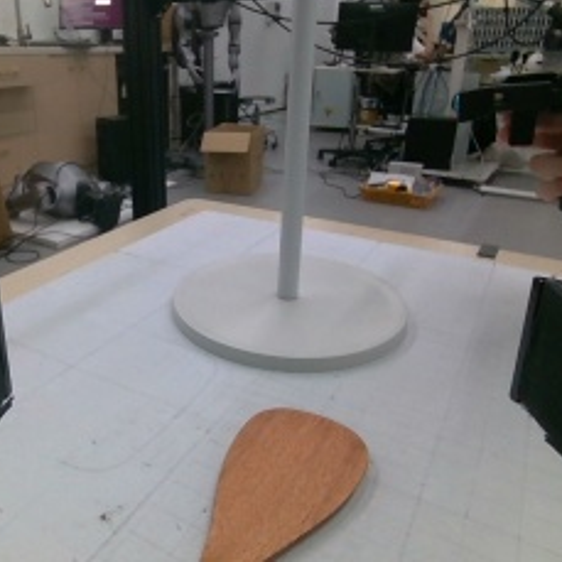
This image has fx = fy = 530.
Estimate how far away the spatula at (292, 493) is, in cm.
28.0
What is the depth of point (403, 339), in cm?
43.9
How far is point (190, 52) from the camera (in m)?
3.975
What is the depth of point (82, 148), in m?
3.434
